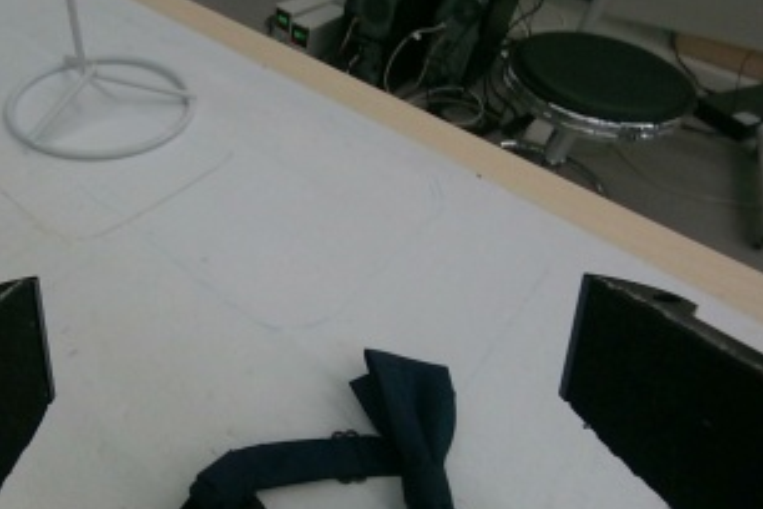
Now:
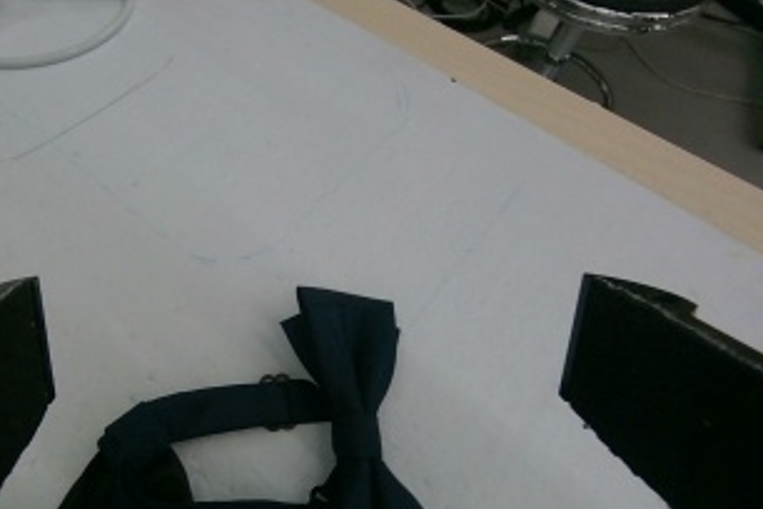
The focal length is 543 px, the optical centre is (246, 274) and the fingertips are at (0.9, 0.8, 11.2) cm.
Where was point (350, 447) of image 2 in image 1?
[423, 496]
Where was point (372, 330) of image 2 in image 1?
[433, 391]
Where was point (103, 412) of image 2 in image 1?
[187, 464]
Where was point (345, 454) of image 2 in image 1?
[418, 503]
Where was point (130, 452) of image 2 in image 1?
[224, 495]
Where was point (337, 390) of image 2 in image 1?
[407, 443]
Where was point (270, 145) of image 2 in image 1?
[323, 229]
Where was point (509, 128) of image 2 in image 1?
[535, 217]
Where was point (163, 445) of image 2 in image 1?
[249, 491]
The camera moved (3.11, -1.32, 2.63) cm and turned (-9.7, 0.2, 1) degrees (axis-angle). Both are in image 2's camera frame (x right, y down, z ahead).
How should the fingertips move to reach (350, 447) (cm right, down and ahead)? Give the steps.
Same point in image 1: (423, 496)
Lens distortion: small
Without the rotation = (423, 496) rotated by (9.7, -0.2, -1) degrees = (415, 392)
Parallax in x = 415 - 350 = 65 px
Pixels from centre = 415 - 246 = 169 px
Depth = (focal length × move right - pixels from centre × move ahead) / parallax = (543 × 3.11 - 169 × 2.63) / 65 = (1688.73 - 444.47) / 65 = 1244.26 / 65 = 19.1 cm
Right of the camera = (x - centre x) × depth / focal length = (350 - 246) × 19.1 / 543 = 3.7 cm
Down from the camera = (y - centre y) × depth / focal length = (447 - 274) × 19.1 / 543 = 6.1 cm
From the fingertips = (right, down, depth) - fingertips = (3.7, 6.1, 19.1) - (0.9, 0.8, 11.2) = (2.8, 5.3, 7.9) cm
Between the fingers? no
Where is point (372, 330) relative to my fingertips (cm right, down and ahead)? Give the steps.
Same point in image 1: (433, 391)
Lens distortion: small
Without the rotation = (433, 391) rotated by (9.7, -0.2, -1) degrees = (428, 294)
Parallax in x = 428 - 372 = 56 px
Pixels from centre = 428 - 246 = 182 px
Depth = (focal length × move right - pixels from centre × move ahead) / parallax = (543 × 3.11 - 182 × 2.63) / 56 = (1688.73 - 478.66) / 56 = 1210.07 / 56 = 21.6 cm
Right of the camera = (x - centre x) × depth / focal length = (372 - 246) × 21.6 / 543 = 5.0 cm
Down from the camera = (y - centre y) × depth / focal length = (330 - 274) × 21.6 / 543 = 2.2 cm
From the fingertips = (right, down, depth) - fingertips = (5.0, 2.2, 21.6) - (0.9, 0.8, 11.2) = (4.1, 1.4, 10.4) cm
Between the fingers? no
